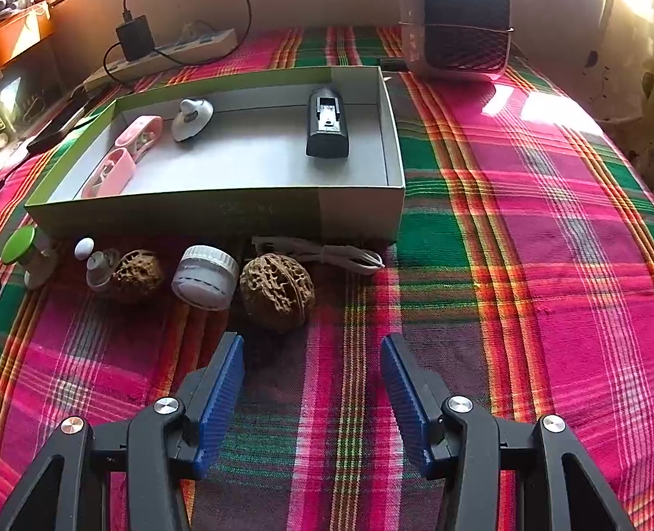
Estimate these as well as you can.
What's the distance to the box @ <215, 214> from the camera position (centimeters)? Approx. 15.3 centimeters
Distance from camera to the plaid cloth @ <527, 107>: does it exceed 10 centimeters? Answer yes or no. Yes
what is distance between pixel <69, 253> and the box @ <215, 214>
Measure in centimeters. Approx. 11.9 centimeters
Camera-to-pixel <560, 216> range (centimeters)? Approx. 16.8 centimeters
